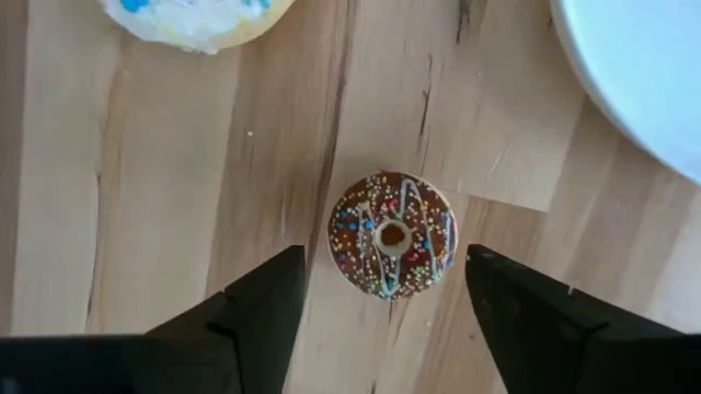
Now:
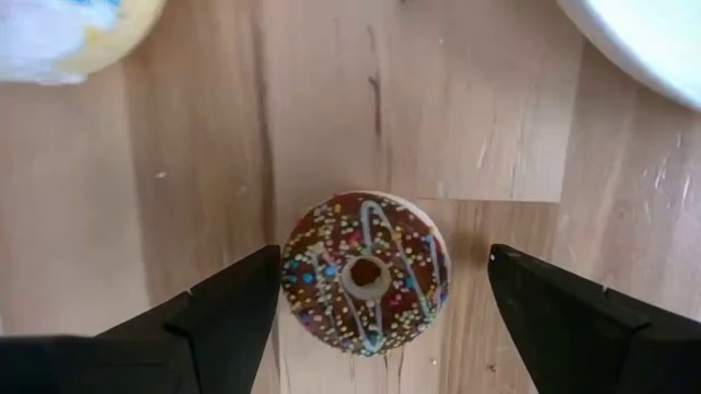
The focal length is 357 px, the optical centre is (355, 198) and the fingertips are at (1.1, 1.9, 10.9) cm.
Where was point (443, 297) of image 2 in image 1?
[448, 261]
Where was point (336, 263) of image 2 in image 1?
[375, 220]
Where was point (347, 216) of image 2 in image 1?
[391, 186]
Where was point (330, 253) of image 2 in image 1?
[372, 211]
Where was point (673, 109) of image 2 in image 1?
[644, 160]
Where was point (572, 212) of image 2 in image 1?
[556, 222]
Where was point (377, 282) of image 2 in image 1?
[400, 244]
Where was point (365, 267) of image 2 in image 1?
[392, 232]
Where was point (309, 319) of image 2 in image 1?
[345, 258]
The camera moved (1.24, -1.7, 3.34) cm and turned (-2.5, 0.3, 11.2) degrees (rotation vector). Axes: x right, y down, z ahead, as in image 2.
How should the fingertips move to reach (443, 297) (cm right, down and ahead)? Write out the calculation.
Same point in image 1: (448, 261)
Lens distortion: small
Without the rotation = (448, 261) rotated by (2.5, -0.3, -11.2) degrees = (454, 226)
Parallax in y = 226 - 297 = -71 px
Pixels from centre = 226 - 198 = 28 px
Depth = (focal length * move down - pixels from centre * move ahead) / parallax = (357 * (-1.7) - 28 * 3.34) / (-71) = (-606.9 - 93.52) / (-71) = -700.42 / (-71) = 9.9 cm
Right of the camera = (x - centre x) * depth / focal length = (443 - 355) * 9.9 / 357 = 2.4 cm
Down from the camera = (y - centre y) * depth / focal length = (297 - 198) * 9.9 / 357 = 2.7 cm
From the fingertips = (right, down, depth) - fingertips = (2.4, 2.7, 9.9) - (1.1, 1.9, 10.9) = (1.3, 0.8, -1.0) cm
Between the fingers? yes
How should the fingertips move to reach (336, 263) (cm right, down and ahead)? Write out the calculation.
Same point in image 1: (375, 220)
Lens distortion: small
Without the rotation = (375, 220) rotated by (2.5, -0.3, -11.2) degrees = (375, 200)
Parallax in y = 200 - 263 = -63 px
Pixels from centre = 200 - 198 = 2 px
Depth = (focal length * move down - pixels from centre * move ahead) / parallax = (357 * (-1.7) - 2 * 3.34) / (-63) = (-606.9 - 6.68) / (-63) = -613.58 / (-63) = 9.7 cm
Right of the camera = (x - centre x) * depth / focal length = (336 - 355) * 9.7 / 357 = -0.5 cm
Down from the camera = (y - centre y) * depth / focal length = (263 - 198) * 9.7 / 357 = 1.8 cm
From the fingertips = (right, down, depth) - fingertips = (-0.5, 1.8, 9.7) - (1.1, 1.9, 10.9) = (-1.6, -0.1, -1.2) cm
Between the fingers? yes
